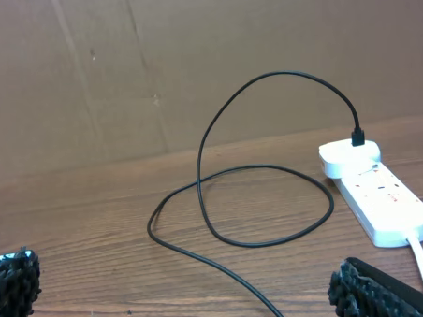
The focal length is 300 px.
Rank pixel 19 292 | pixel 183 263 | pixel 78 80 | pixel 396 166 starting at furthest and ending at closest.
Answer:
pixel 78 80, pixel 396 166, pixel 183 263, pixel 19 292

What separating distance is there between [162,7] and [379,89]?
42.5cm

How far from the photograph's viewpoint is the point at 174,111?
24.43 inches

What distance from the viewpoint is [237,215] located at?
416 mm

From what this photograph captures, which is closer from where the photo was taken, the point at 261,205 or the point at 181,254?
the point at 181,254

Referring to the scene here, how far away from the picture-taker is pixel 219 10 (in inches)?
21.12

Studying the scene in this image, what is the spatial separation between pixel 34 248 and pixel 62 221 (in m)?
0.061

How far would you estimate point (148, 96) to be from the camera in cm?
61.0

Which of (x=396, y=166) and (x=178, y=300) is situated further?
(x=396, y=166)

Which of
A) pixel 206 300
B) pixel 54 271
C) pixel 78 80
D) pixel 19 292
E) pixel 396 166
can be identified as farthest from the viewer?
pixel 78 80

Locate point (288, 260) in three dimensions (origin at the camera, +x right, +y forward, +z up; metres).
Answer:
(0.082, 0.330, -0.109)

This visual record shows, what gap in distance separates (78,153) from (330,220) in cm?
54.7

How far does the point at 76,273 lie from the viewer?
0.370m

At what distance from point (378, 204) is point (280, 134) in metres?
0.302

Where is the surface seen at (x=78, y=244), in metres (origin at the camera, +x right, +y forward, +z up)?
(-0.190, 0.423, -0.124)

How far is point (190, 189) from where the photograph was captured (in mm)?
502

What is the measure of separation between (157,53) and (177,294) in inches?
17.11

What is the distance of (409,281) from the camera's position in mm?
283

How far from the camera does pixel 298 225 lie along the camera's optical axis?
0.375 m

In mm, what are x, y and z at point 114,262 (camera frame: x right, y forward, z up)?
(-123, 376, -131)

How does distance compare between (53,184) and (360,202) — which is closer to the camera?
(360,202)

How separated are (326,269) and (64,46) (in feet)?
1.929

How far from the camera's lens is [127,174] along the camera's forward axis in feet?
1.978
